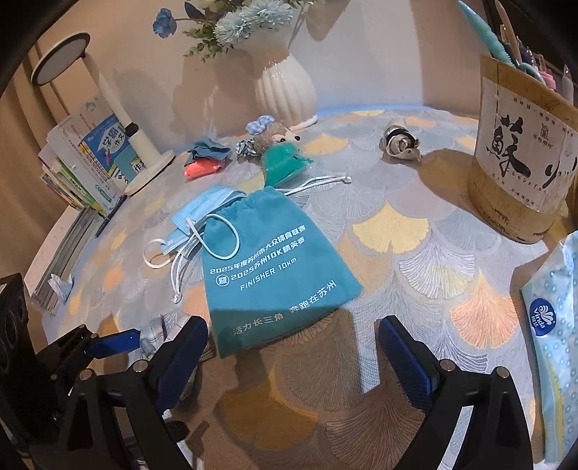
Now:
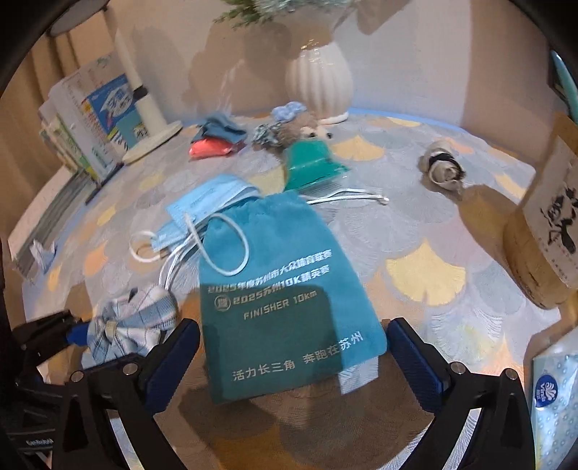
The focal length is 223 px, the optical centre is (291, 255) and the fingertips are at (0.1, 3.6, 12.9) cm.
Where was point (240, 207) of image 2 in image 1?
[229, 207]
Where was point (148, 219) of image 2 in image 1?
[157, 233]
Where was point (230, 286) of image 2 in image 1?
[228, 267]
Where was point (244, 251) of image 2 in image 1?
[236, 239]
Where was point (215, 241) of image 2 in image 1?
[213, 236]
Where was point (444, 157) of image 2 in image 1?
[398, 132]
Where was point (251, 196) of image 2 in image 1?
[238, 197]
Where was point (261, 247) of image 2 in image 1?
[249, 233]
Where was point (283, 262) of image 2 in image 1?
[267, 240]
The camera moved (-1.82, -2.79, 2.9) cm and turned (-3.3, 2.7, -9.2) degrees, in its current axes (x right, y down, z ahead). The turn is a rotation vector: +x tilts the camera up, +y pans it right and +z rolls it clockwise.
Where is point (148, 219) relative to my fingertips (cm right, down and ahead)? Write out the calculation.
Match in image 1: (157, 233)
Lens distortion: too large to triangulate
Estimated depth: about 20.1 cm
Right of the camera: about -15.4 cm
Down from the camera: about -3.9 cm
Offset = (right, down, depth) - fingertips = (-15.4, -3.9, 20.1) - (0.1, 3.6, 12.9) = (-15.5, -7.5, 7.2) cm
Between the fingers? no
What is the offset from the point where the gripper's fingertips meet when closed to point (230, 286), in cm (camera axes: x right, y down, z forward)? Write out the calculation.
Match in image 1: (228, 267)
Lens distortion: small
Without the rotation = (228, 267) rotated by (3.3, -2.7, 9.2) degrees = (216, 243)
Shift in y = 243 - 286 = -43 px
Pixels from centre = 243 - 255 = -12 px
Depth = (focal length * move down - pixels from centre * move ahead) / shift = (223 * (-2.79) - (-12) * 2.9) / (-43) = (-622.17 - (-34.8)) / (-43) = -587.37 / (-43) = 13.7 cm
Right of the camera: about -3.9 cm
Down from the camera: about 1.9 cm
Offset = (right, down, depth) - fingertips = (-3.9, 1.9, 13.7) - (0.1, 3.6, 12.9) = (-4.0, -1.7, 0.8) cm
Between the fingers? maybe
